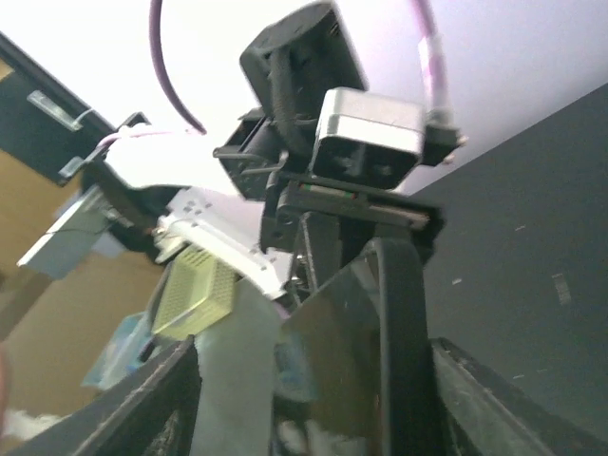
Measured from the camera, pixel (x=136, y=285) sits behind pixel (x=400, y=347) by 2.98 metres.
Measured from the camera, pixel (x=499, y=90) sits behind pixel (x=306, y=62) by 0.44 metres.
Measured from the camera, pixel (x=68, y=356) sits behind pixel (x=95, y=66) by 1.92 metres.
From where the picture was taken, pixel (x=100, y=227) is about 0.94 metres away.
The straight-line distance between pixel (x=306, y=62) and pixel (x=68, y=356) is 3.06 metres.
